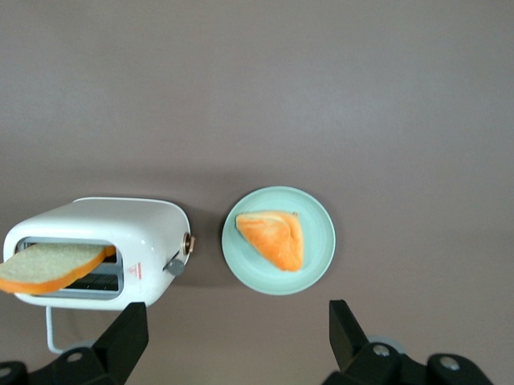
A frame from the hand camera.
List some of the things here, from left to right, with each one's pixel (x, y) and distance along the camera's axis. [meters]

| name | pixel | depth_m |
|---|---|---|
| bread slice | [38, 269] | 0.377 |
| white toaster | [147, 236] | 0.419 |
| light green plate | [254, 272] | 0.573 |
| bread slice | [278, 236] | 0.521 |

